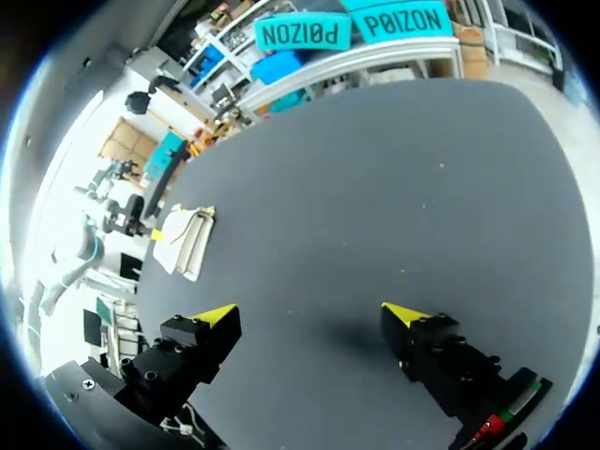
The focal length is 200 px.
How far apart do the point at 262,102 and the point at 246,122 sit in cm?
171.9

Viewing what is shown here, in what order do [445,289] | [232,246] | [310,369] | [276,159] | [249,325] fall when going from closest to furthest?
[445,289], [310,369], [249,325], [232,246], [276,159]

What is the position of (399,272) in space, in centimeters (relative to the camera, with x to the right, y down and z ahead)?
(8.3, 3.6, 16.8)

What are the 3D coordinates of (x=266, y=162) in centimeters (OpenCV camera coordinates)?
(-8.2, -13.3, 35.4)

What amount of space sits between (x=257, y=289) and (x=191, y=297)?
0.606ft

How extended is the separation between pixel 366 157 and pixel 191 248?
34.2 cm

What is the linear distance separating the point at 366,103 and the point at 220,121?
199.1 cm

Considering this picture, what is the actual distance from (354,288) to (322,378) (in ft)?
0.33

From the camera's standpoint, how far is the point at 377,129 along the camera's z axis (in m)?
0.25

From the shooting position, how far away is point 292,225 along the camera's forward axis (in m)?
0.26

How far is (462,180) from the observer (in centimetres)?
16.1

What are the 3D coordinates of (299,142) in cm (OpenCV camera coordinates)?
(-1.9, -15.9, 32.7)

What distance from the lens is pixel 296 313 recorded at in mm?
204

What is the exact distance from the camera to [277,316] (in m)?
0.21

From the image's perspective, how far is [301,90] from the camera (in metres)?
1.70

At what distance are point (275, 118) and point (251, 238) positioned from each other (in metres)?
0.33

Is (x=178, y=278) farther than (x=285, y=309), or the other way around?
(x=178, y=278)

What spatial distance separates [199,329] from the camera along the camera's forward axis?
6.8 centimetres

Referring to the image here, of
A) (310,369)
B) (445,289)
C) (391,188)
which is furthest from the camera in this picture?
(391,188)

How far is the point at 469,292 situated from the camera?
0.413 ft

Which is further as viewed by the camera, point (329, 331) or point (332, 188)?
point (332, 188)

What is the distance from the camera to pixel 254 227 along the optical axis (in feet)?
0.97

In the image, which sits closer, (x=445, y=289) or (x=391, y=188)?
(x=445, y=289)
